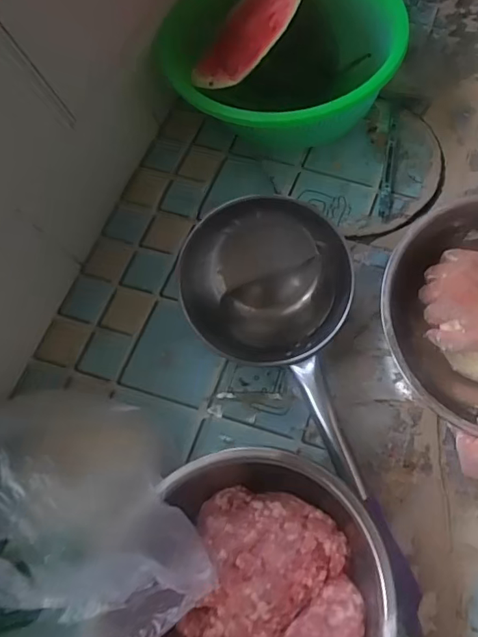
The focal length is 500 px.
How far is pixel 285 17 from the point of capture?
0.500m

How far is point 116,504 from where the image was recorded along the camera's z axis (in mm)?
443

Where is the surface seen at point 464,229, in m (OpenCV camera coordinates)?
(0.245, -0.097, 0.494)

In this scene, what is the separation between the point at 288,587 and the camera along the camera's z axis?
0.438 metres

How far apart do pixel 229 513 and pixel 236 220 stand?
0.883 feet

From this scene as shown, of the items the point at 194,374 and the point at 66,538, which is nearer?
the point at 66,538

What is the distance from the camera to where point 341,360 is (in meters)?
0.525

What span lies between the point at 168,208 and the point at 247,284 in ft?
0.497

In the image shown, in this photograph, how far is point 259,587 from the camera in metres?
0.440

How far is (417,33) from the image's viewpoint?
62.9cm

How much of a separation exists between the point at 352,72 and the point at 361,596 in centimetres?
57.8

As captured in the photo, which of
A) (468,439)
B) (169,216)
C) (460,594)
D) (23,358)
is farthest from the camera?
(169,216)

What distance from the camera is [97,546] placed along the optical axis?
0.420 meters

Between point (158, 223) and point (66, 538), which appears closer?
point (66, 538)

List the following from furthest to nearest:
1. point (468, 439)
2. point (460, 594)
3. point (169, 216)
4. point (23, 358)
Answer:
point (169, 216)
point (23, 358)
point (460, 594)
point (468, 439)

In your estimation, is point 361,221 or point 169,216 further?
point 169,216

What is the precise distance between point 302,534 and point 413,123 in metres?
0.476

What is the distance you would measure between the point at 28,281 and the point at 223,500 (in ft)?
0.887

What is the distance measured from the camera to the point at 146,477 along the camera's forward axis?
0.462 meters

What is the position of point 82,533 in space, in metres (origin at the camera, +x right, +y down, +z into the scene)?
(-0.099, 0.144, 0.423)

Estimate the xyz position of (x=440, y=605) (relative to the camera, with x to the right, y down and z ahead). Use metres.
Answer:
(0.180, 0.242, 0.449)

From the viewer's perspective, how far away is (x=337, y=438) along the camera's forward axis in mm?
461

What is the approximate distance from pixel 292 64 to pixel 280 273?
0.765ft
